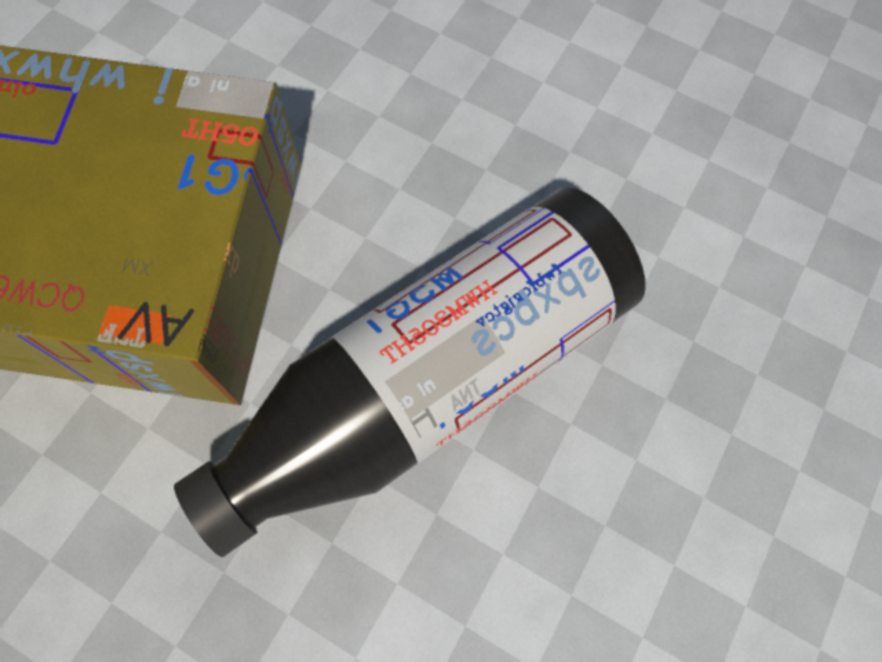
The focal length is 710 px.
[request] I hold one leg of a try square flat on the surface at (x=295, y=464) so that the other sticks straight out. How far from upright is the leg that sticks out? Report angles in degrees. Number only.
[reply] 31
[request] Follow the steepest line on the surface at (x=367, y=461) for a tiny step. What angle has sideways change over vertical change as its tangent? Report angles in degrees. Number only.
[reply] 42
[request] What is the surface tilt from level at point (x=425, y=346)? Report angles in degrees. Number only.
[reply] 4
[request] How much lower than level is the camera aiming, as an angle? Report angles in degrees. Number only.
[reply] 70
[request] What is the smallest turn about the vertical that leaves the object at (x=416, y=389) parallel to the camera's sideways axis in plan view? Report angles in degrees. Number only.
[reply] 36
